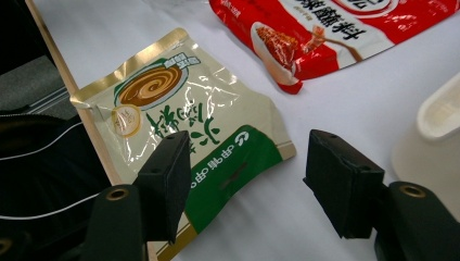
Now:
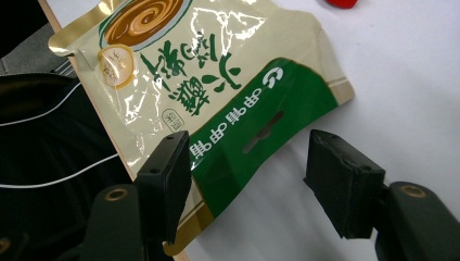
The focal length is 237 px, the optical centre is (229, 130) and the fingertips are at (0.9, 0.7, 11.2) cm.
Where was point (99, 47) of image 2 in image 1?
[113, 105]
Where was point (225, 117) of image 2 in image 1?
[207, 164]
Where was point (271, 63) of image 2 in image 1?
[241, 128]
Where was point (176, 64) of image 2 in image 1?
[172, 122]
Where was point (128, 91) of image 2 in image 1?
[133, 140]
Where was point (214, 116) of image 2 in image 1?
[199, 162]
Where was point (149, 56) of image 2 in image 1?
[152, 115]
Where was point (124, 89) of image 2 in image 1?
[130, 138]
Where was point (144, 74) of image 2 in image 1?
[148, 128]
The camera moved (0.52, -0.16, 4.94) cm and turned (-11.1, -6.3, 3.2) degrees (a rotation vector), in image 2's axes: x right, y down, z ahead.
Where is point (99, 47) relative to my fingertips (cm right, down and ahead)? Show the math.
Match in image 1: (113, 105)
Lens distortion: small
Corrected for the turn = (113, 105) rotated by (11.1, 6.3, -3.2) degrees = (138, 65)
Disparity in x = 138 - 99 = 39 px
Pixels from centre = 138 - 229 = -91 px
Depth = (focal length * move right - pixels from centre * move ahead) / disparity = (237 * 0.52 - (-91) * 4.94) / 39 = (123.24 - (-449.54)) / 39 = 572.78 / 39 = 14.7 cm
Right of the camera = (x - centre x) * depth / focal length = (99 - 229) * 14.7 / 237 = -8.1 cm
Down from the camera = (y - centre y) * depth / focal length = (47 - 130) * 14.7 / 237 = -5.1 cm
From the fingertips = (right, down, depth) - fingertips = (-8.1, -5.1, 14.7) - (0.9, 0.7, 11.2) = (-9.0, -5.8, 3.5) cm
Between the fingers? no
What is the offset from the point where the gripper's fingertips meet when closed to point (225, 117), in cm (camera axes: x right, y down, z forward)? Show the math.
Match in image 1: (207, 164)
Lens distortion: small
Corrected for the turn = (207, 164) rotated by (11.1, 6.3, -3.2) degrees = (234, 118)
Disparity in x = 234 - 225 = 9 px, too small to triangulate
Depth: about 12.2 cm
Right of the camera = (x - centre x) * depth / focal length = (225 - 229) * 12.2 / 237 = -0.2 cm
Down from the camera = (y - centre y) * depth / focal length = (117 - 130) * 12.2 / 237 = -0.7 cm
From the fingertips = (right, down, depth) - fingertips = (-0.2, -0.7, 12.2) - (0.9, 0.7, 11.2) = (-1.1, -1.4, 1.0) cm
Between the fingers? maybe
